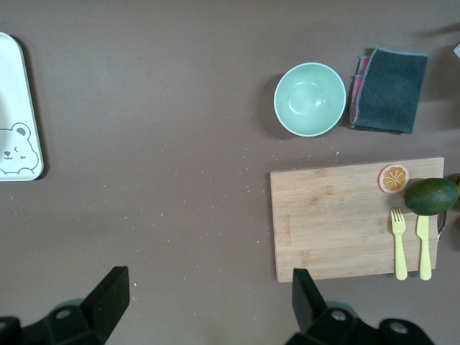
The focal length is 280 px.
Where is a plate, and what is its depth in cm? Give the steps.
Location: (21, 158)
Opposite edges: (21, 50), (21, 180)
Size in pixels = 180 - 50 = 130 px
Physical size ~ 24.4 cm
Depth = focal length * physical size / size in pixels = 280 * 24.4 / 130 = 52.6 cm
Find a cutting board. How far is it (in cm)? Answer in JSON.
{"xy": [333, 222], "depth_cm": 54.9}
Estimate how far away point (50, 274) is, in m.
0.60
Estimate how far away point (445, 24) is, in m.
0.48
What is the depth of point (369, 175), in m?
0.53
